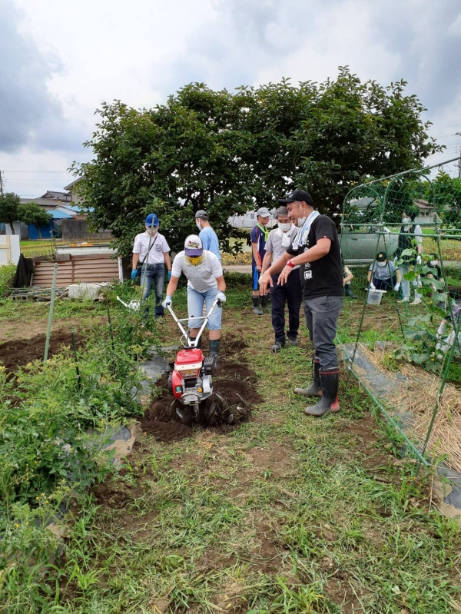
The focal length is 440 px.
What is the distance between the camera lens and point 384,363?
14.5ft

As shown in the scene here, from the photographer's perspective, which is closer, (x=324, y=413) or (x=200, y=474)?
(x=200, y=474)

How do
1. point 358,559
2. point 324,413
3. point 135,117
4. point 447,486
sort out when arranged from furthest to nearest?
1. point 135,117
2. point 324,413
3. point 447,486
4. point 358,559

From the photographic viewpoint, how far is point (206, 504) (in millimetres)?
2609

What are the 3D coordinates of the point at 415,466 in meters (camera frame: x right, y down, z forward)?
(1.18, 1.02, 2.81)

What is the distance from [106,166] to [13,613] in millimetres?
8660

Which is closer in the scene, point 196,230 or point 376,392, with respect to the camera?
point 376,392

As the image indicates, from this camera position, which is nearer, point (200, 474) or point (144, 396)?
point (200, 474)

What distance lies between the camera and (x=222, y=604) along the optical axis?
193 cm

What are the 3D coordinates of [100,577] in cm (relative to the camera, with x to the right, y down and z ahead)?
(-62, 129, 208)

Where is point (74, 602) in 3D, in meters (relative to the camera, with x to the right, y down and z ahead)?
(-0.69, 1.30, 1.93)

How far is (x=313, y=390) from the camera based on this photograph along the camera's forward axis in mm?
4145

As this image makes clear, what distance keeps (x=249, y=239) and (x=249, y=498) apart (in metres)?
8.23

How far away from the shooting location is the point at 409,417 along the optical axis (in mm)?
3422

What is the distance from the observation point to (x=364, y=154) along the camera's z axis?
8.97m

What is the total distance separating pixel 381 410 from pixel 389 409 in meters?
0.09

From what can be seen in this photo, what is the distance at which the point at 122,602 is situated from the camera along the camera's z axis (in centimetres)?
192

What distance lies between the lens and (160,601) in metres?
1.95

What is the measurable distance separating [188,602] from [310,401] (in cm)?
234

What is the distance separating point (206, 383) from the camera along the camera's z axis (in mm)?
3436

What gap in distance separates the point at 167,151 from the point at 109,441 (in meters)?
7.22

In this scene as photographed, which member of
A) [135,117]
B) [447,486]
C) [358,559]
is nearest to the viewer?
[358,559]

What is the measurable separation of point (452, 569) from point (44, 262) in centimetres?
1033
